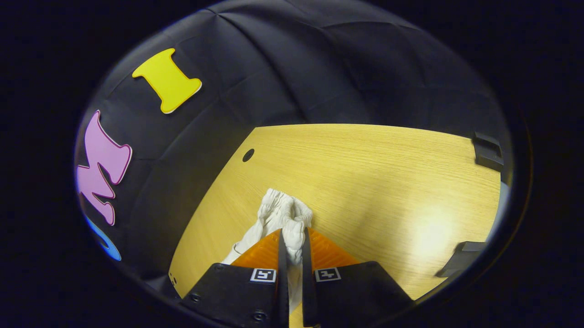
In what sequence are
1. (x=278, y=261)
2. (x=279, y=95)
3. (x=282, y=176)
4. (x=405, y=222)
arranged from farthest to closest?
(x=279, y=95)
(x=282, y=176)
(x=405, y=222)
(x=278, y=261)

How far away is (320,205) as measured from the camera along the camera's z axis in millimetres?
218

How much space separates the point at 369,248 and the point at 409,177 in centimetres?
12.2

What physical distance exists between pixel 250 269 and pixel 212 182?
0.524 metres

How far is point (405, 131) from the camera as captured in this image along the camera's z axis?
0.654 ft

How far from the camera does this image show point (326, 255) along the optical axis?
0.080 meters

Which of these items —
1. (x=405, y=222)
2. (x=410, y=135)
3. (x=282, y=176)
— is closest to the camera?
(x=405, y=222)

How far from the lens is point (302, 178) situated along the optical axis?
276 mm

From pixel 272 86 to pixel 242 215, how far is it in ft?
1.901

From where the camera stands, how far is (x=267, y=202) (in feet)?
0.581

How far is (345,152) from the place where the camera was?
25.6 cm

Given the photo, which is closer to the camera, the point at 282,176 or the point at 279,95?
the point at 282,176

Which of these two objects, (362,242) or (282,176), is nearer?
(362,242)

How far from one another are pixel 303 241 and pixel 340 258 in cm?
3.6

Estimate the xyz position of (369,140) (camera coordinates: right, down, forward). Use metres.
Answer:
(0.141, -0.058, 0.239)

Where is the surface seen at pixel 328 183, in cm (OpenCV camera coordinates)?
(5.8, 3.0, 23.4)

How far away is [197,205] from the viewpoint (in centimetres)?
46.5

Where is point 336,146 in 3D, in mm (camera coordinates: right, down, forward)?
(85, -48, 280)

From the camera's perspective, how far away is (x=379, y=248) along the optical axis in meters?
0.128

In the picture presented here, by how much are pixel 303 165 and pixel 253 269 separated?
0.251 m

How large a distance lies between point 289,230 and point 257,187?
0.781ft

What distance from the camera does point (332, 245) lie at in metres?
0.093

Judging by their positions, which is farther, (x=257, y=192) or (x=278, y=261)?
(x=257, y=192)
